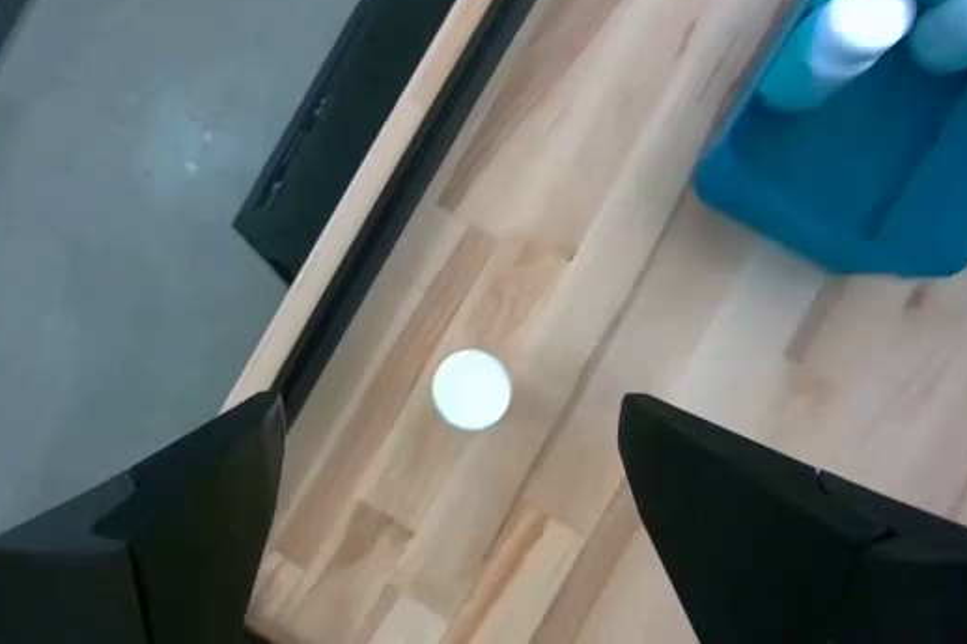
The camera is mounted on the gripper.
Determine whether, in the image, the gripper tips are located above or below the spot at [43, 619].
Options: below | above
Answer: above
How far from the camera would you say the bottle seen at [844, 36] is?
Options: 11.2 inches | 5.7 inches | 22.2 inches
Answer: 11.2 inches
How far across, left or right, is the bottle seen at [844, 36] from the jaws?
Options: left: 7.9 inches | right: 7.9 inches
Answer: right: 7.9 inches
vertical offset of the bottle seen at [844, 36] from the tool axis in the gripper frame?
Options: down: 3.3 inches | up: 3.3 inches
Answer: up: 3.3 inches
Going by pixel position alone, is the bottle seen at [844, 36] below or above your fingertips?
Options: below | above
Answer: above
